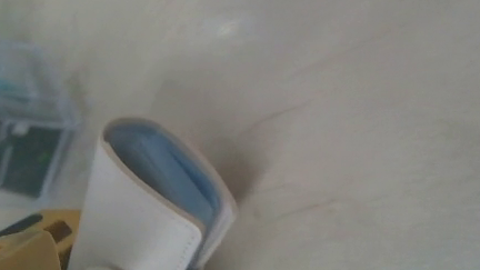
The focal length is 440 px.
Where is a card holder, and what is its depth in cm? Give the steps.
Location: (136, 248)
Endpoints: (79, 223), (211, 255)
Span in pixels = sqrt((211 - 79)^2 + (255 - 223)^2) = 136 px
Actual span ≈ 5.9 cm
Depth = focal length * actual span / span in pixels = 440 * 5.9 / 136 = 19.1 cm
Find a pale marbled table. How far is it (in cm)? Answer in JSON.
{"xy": [386, 53], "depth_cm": 16.5}
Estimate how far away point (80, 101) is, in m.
0.324
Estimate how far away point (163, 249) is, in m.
0.172
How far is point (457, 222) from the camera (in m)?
0.153
